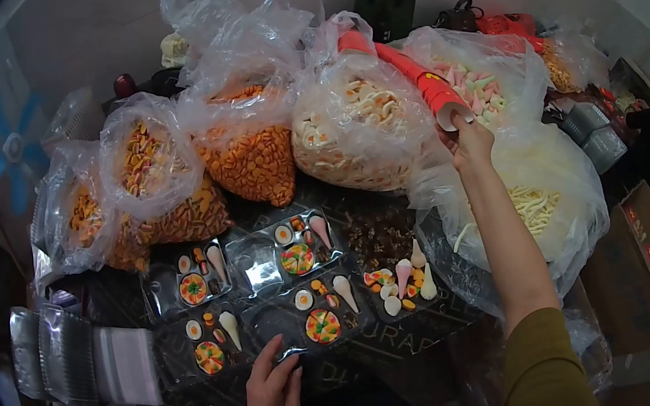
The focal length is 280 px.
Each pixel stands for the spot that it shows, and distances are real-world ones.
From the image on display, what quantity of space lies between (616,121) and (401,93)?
1242 mm

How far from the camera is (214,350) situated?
389 mm

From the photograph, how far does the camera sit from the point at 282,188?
53.3 centimetres

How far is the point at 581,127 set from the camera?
0.583m

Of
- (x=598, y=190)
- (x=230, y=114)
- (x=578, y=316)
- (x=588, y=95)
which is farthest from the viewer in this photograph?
(x=588, y=95)

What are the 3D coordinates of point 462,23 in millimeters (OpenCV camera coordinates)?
(527, -741, 835)

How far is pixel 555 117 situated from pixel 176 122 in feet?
3.604

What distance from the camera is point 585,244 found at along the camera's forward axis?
1.295 feet

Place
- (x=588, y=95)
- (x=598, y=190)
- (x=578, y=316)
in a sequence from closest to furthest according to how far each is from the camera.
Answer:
(x=598, y=190)
(x=578, y=316)
(x=588, y=95)

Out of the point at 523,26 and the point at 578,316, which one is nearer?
the point at 578,316

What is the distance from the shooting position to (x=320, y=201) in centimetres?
55.0

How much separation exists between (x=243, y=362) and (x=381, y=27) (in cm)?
92.5

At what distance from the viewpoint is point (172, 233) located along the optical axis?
0.442m

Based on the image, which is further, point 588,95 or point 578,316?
point 588,95

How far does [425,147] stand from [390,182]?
0.327ft

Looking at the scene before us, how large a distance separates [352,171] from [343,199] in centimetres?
7.9

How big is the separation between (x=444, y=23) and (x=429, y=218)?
0.789 metres

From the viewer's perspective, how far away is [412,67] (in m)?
0.445

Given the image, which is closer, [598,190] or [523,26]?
[598,190]

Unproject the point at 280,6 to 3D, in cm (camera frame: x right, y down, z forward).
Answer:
(-13.0, -47.2, 53.7)

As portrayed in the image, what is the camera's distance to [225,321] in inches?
16.27

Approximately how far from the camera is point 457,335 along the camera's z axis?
687mm

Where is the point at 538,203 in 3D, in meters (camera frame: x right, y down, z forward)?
(0.422, 0.002, 0.425)
